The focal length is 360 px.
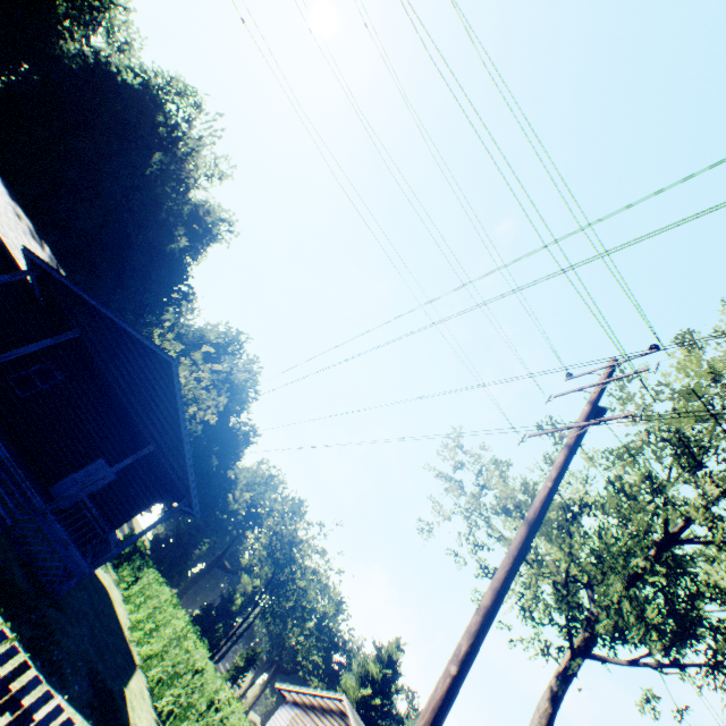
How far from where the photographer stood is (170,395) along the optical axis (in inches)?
574

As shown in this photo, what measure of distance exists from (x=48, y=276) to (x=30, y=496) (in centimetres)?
756

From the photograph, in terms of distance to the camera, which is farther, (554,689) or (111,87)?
(111,87)

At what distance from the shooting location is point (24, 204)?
150 feet

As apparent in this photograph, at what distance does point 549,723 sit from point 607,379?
10179 mm

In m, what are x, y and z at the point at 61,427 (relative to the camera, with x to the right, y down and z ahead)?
(-13.46, 2.86, 16.22)

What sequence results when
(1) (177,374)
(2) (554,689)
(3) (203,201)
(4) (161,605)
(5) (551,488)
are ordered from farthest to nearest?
(3) (203,201)
(4) (161,605)
(1) (177,374)
(2) (554,689)
(5) (551,488)

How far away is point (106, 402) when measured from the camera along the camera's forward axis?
17375mm

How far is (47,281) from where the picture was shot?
13031 millimetres

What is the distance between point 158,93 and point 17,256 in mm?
43530

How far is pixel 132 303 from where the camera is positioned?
169 feet

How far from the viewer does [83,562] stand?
11.9m

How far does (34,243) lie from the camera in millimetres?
19469

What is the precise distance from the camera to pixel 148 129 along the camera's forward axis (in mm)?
46562

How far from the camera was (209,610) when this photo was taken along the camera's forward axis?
68688 mm

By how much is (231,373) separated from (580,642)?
233 feet

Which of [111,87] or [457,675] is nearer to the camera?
[457,675]

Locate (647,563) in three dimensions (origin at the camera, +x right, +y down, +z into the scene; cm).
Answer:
(853, 601, 1090)

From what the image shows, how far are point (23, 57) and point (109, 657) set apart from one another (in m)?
61.2

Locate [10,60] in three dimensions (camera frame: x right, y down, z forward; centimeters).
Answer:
(-4360, -3742, 4494)

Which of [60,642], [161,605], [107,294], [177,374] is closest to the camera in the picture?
[60,642]

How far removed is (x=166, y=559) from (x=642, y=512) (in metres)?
84.6

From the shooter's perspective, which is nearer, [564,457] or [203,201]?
[564,457]
